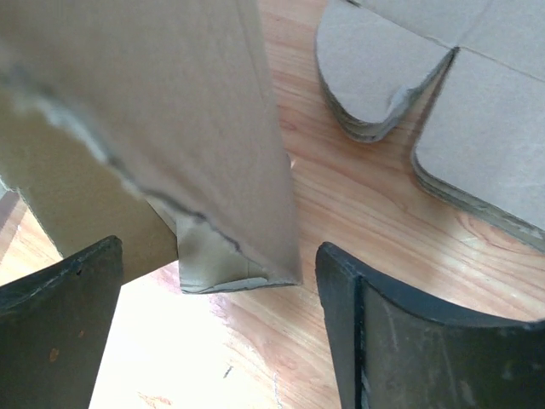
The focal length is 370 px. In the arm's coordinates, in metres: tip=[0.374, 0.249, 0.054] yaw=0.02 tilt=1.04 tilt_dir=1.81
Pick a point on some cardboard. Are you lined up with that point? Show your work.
Cardboard: pixel (506, 148)
Spot straight below the gripper: (248, 246)
Gap right in the image ≈ 0.106 m
Gap up in the image ≈ 0.034 m
Image right, in the arm's axes = (cos(yaw), sin(yaw)) = (cos(0.02), sin(0.02)) = (1.000, 0.020)
Image up, in the arm's axes = (-sin(yaw), cos(yaw)) = (-0.020, 1.000)
Move = gap right × image right + gap up × image up = 0.106 × (1.000, 0.020) + 0.034 × (-0.020, 1.000) = (0.105, 0.036) m
Target = tip + move = (0.374, 0.249) + (0.105, 0.036) = (0.479, 0.285) m
Length of the move = √(0.105² + 0.036²) = 0.111 m
Lined up (within 0.02 m)? 0.111 ≥ 0.02, so no
